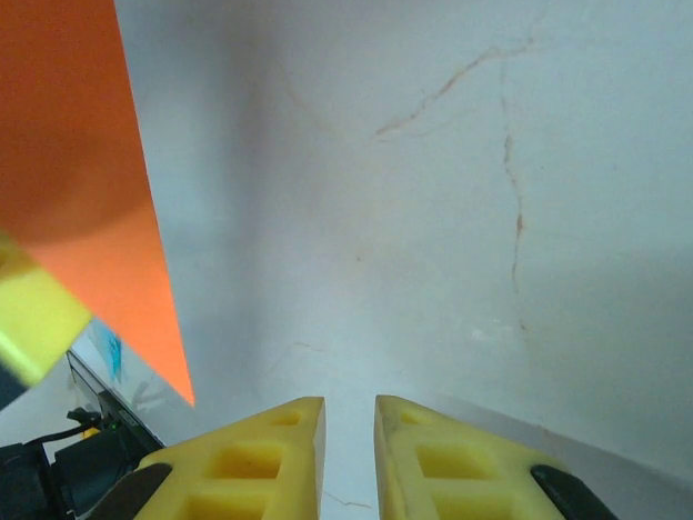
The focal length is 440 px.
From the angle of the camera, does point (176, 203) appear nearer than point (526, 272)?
No

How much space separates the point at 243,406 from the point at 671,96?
210 millimetres

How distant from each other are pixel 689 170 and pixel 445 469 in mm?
63

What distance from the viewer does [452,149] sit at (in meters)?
0.100

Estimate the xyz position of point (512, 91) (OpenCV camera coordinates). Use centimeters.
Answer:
(3.3, -3.4, 8.7)

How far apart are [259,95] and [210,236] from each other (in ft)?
0.253

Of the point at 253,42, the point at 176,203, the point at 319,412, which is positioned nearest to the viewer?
the point at 319,412

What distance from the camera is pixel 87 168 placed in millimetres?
100

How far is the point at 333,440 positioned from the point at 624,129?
14.0 centimetres

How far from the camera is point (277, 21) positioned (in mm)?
132

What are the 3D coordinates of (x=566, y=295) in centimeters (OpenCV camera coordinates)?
(4.5, 0.7, 8.9)

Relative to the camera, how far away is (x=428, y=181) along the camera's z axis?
0.350 feet

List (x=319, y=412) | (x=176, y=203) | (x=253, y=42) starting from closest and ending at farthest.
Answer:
(x=319, y=412) < (x=253, y=42) < (x=176, y=203)

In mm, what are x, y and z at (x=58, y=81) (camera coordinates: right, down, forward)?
(-61, -37, 91)

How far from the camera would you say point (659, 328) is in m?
0.078

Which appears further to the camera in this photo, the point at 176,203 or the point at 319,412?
the point at 176,203

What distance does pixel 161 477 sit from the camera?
0.199 feet

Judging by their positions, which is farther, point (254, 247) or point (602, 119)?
point (254, 247)

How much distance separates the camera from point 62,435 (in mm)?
431

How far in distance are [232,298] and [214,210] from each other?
4.1 cm

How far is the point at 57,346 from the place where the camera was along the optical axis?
11.8 centimetres

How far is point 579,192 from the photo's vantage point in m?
0.082
